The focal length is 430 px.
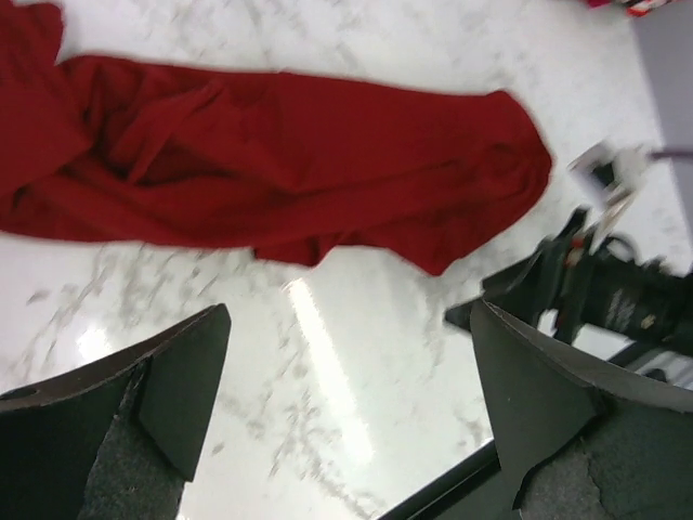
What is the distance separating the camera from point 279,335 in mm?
380

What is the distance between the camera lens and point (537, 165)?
48.0 cm

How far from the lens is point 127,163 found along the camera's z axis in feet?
1.00

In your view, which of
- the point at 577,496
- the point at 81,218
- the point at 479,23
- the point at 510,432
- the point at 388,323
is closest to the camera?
the point at 577,496

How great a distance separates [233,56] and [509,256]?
1.154 ft

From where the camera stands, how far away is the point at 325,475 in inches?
15.42

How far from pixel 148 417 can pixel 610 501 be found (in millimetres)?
91

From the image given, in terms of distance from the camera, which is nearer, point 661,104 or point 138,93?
point 138,93

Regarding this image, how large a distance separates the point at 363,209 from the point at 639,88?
0.48 meters

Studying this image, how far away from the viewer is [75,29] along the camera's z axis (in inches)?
12.96

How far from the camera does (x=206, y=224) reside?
0.34 meters

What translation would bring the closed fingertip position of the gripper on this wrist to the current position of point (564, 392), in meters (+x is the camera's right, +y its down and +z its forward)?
(0.044, 0.007, -0.066)

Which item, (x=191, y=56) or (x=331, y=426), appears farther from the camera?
(x=331, y=426)

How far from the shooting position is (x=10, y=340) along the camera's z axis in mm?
306

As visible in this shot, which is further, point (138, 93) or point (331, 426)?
point (331, 426)

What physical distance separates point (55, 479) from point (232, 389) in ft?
1.03

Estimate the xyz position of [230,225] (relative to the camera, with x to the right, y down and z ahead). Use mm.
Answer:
(-100, -29, 345)

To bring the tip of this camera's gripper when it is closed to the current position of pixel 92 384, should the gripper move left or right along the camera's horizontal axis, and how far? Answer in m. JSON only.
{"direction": "left", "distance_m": 0.048}

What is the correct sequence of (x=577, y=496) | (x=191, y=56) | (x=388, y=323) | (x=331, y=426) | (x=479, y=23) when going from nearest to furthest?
(x=577, y=496) → (x=191, y=56) → (x=331, y=426) → (x=388, y=323) → (x=479, y=23)

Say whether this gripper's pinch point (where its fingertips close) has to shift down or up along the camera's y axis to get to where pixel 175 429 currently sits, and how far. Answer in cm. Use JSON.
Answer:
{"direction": "down", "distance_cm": 2.3}

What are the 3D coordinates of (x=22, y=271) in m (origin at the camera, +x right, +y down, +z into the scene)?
(-0.244, 0.007, 0.310)

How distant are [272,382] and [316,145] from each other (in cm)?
21.3

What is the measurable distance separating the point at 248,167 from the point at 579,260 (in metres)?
0.25

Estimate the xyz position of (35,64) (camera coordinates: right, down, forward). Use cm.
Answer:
(-21.7, -13.5, 28.8)

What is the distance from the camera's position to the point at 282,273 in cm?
38.3

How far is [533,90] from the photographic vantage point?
50.8 centimetres

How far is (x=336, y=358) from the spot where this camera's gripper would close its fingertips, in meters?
0.26
